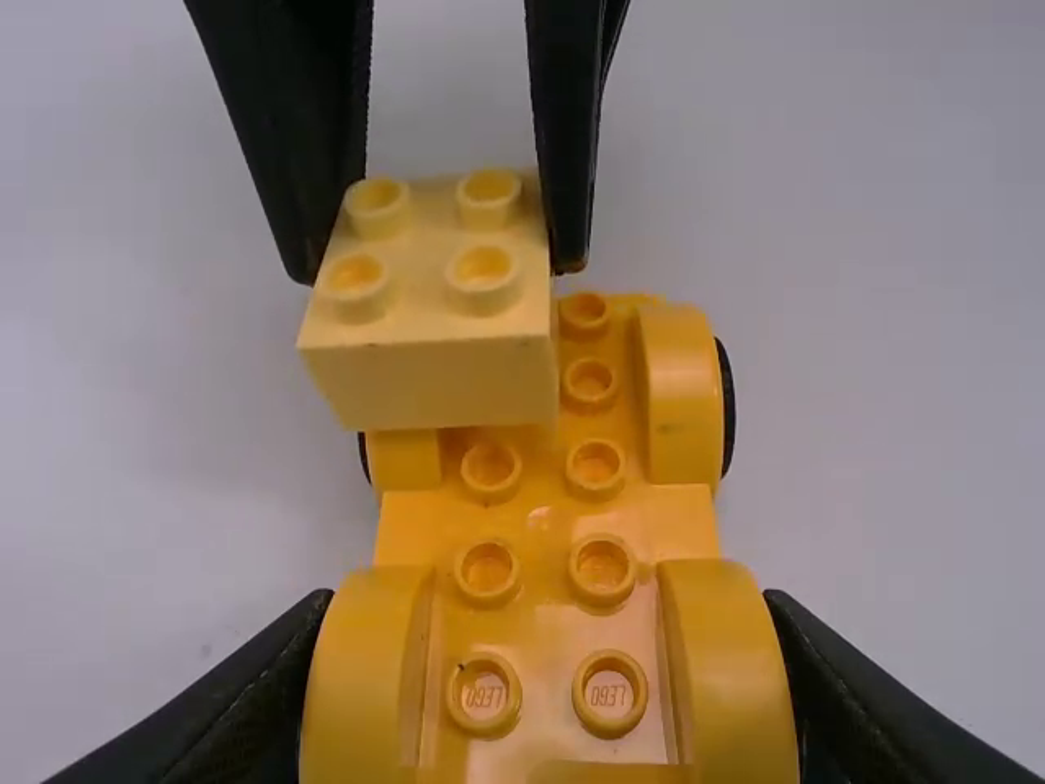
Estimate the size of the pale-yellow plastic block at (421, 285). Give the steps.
True size ≈ 3.6 cm
Edge pixels: (414, 182), (432, 427)
Size in pixels = √((432 - 414)² + (427 - 182)²) = 246 px
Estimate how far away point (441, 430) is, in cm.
10.1
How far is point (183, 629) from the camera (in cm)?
10.8
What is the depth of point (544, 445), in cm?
10.2
